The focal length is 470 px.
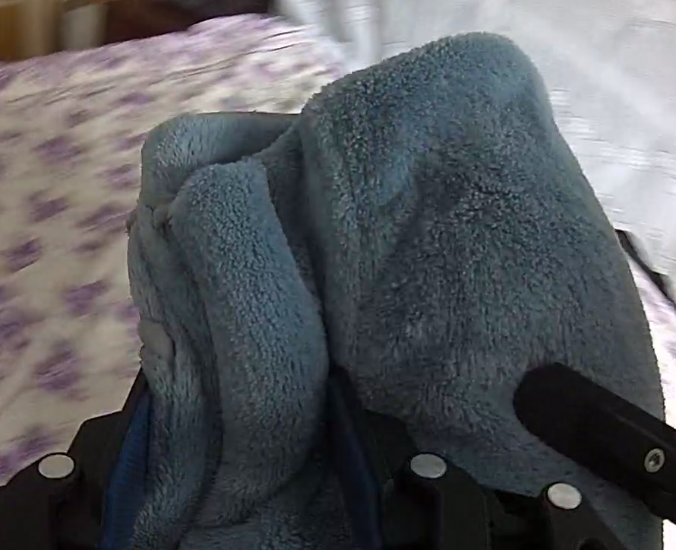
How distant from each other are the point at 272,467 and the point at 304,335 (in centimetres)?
3.0

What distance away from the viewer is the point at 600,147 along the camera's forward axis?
0.733 meters

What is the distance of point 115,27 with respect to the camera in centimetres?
121.5

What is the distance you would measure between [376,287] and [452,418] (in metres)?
0.035

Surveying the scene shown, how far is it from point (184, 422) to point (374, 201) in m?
0.068

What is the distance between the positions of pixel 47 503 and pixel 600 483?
0.376 feet

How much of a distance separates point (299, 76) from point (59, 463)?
0.848 metres

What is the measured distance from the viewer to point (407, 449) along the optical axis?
0.287ft

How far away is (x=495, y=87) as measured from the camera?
0.409 ft

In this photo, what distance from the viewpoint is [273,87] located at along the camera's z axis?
75.5 cm

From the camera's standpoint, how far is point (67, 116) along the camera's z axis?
0.512m

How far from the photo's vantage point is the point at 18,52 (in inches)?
39.77

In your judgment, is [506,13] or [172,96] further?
[506,13]

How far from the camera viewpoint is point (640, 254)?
76.6cm

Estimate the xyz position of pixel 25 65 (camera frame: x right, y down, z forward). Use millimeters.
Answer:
(-452, -318, 531)

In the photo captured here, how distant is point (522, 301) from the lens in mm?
108

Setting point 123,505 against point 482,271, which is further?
point 482,271

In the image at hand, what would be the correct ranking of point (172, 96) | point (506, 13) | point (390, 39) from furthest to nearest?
point (390, 39)
point (506, 13)
point (172, 96)

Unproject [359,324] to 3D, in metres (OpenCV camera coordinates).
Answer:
(0.005, 0.011, 0.109)

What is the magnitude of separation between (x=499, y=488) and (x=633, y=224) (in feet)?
2.821

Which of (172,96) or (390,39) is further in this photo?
(390,39)

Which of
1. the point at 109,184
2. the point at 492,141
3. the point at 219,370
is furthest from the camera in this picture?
the point at 109,184

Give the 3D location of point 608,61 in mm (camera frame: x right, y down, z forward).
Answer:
(491, -354, 654)
